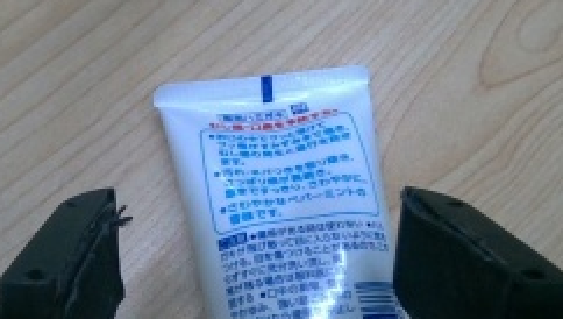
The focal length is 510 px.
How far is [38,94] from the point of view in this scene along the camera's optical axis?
146 mm

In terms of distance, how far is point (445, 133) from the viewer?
159mm

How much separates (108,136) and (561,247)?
0.432 ft

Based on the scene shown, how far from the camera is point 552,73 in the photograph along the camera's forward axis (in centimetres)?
17.1

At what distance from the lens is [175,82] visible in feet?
0.470

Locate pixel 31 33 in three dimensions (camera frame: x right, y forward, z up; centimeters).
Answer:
(-7.9, 15.3, 4.0)

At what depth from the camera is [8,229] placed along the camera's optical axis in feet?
0.429

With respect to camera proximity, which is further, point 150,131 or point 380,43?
point 380,43

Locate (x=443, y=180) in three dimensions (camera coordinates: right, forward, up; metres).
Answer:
(0.046, 0.153, -0.006)

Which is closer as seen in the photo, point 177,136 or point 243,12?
point 177,136

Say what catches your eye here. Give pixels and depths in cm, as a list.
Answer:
- toothpaste tube [294,301]: 10.7 cm

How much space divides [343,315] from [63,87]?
10.5 cm

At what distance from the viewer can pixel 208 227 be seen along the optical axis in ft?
0.391

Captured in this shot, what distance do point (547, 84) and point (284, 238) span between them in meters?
0.105

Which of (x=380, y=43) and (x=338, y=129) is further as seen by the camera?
(x=380, y=43)

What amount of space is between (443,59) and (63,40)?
0.119m

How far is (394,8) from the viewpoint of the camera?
0.173 m

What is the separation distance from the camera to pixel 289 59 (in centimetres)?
16.2
